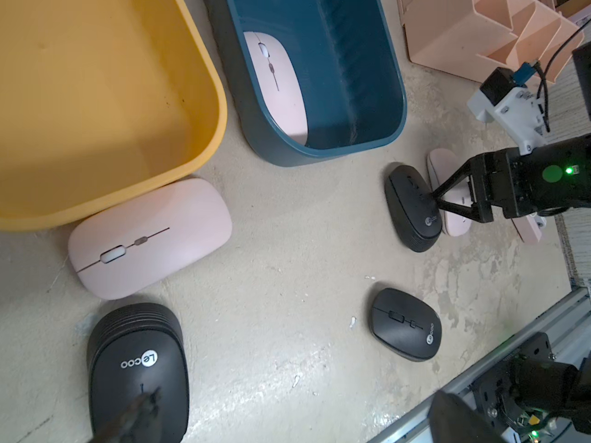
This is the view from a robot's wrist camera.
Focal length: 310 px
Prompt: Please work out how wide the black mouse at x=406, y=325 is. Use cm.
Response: Around 6 cm across.

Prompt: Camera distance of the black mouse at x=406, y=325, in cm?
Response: It's roughly 32 cm from the lens.

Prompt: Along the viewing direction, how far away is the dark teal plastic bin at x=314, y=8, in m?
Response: It's 0.34 m away.

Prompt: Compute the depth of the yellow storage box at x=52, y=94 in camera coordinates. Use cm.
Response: About 21 cm from the camera.

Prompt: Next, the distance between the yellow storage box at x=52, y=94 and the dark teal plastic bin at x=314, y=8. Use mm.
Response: Around 270 mm, point to point.

